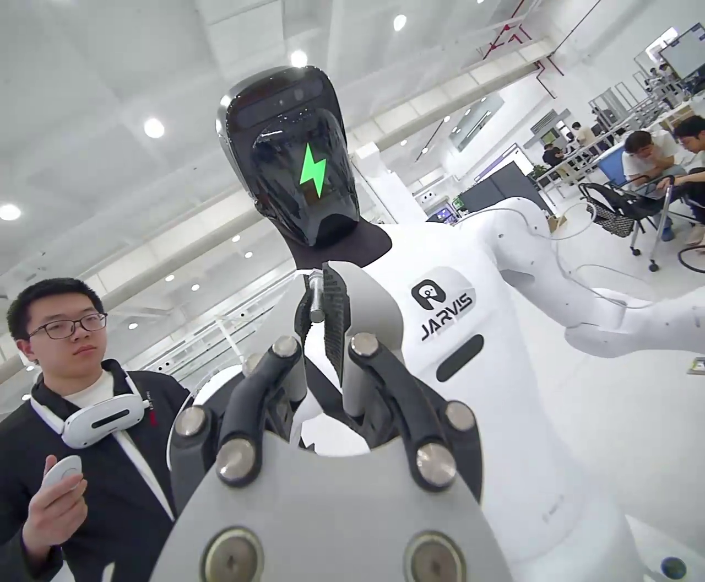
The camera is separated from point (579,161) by 3.83 m.
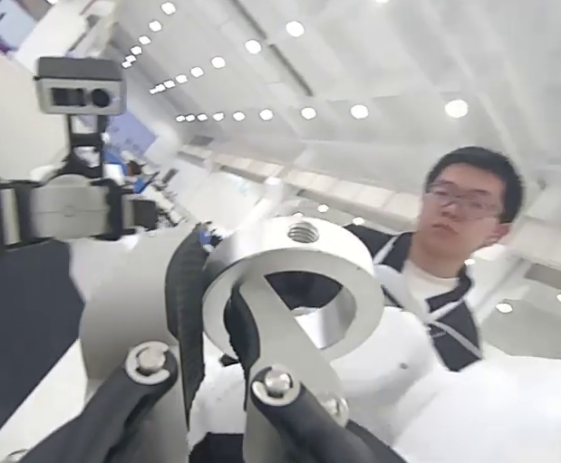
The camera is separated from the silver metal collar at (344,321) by 0.13 m.
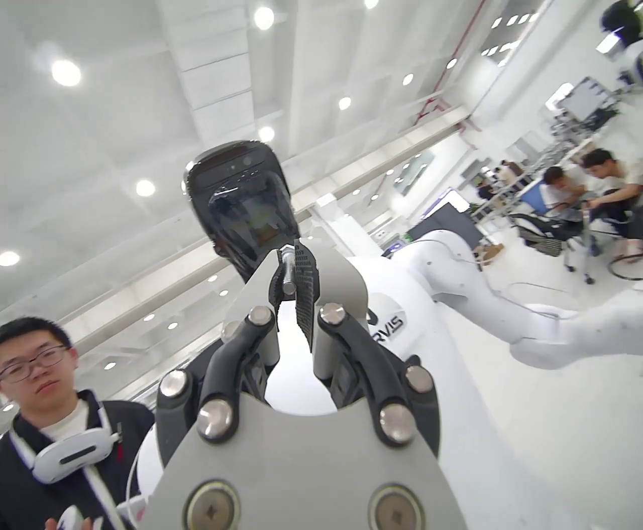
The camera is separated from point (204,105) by 3.22 m.
